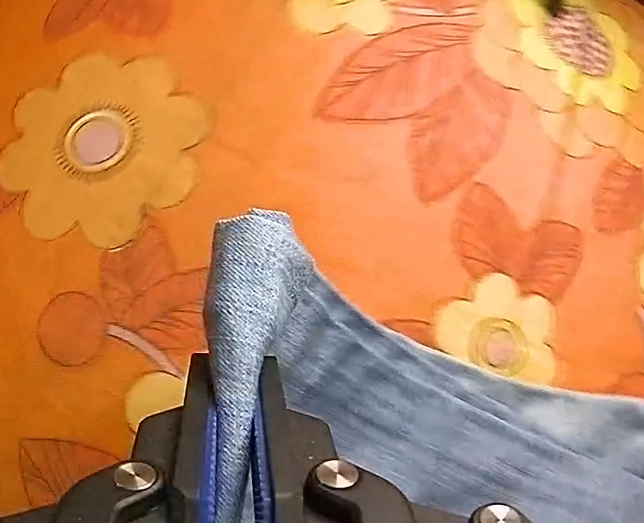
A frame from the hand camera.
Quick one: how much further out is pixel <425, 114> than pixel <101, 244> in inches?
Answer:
1.5
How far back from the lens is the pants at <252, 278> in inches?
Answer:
4.9
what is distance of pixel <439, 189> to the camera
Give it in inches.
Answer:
9.4
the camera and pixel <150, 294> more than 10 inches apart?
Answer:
No
